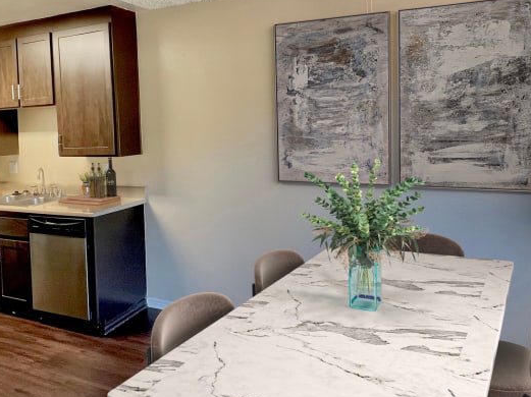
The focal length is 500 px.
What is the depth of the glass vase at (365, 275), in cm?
175.2
